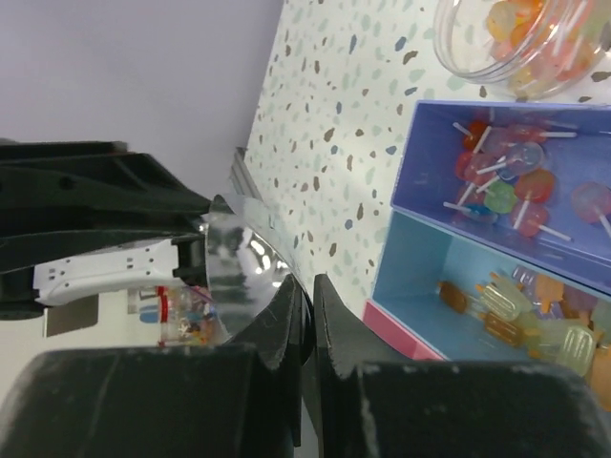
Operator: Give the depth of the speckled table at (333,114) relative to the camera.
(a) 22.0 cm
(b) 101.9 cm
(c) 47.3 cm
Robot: (c)
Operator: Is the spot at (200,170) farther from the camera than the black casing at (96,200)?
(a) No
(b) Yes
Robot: (b)
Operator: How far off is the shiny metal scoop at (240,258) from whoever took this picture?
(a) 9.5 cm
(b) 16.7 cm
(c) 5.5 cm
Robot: (b)
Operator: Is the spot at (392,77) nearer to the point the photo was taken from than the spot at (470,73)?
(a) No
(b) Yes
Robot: (a)
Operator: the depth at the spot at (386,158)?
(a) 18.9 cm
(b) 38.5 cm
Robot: (b)
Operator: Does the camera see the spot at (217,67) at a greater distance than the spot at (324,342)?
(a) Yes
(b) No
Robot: (a)
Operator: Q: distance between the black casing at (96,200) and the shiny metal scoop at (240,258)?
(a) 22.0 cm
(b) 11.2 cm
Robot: (b)
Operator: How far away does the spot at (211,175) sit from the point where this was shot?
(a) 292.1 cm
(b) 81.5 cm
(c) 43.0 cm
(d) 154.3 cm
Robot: (b)
